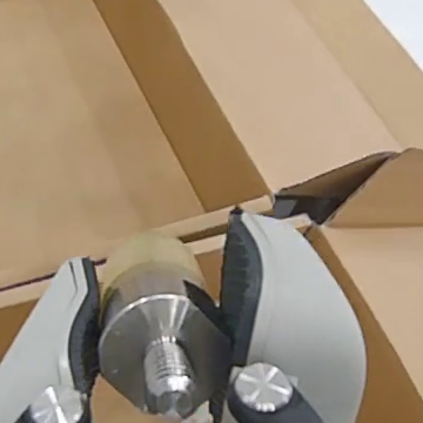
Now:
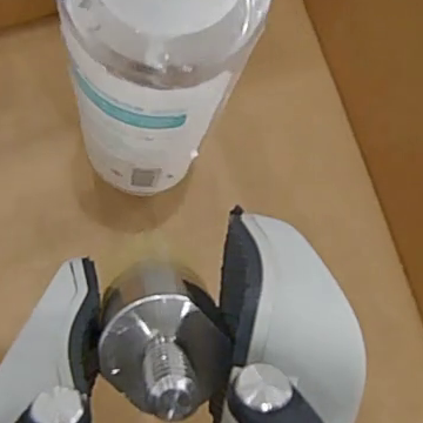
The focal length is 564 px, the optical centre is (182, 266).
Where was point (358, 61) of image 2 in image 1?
hidden
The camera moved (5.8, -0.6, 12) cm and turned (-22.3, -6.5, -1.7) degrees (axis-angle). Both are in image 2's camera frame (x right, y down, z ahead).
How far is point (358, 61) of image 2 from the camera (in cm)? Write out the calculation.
Same point in image 1: hidden, so can't triangulate
Estimated depth ≈ 18.6 cm
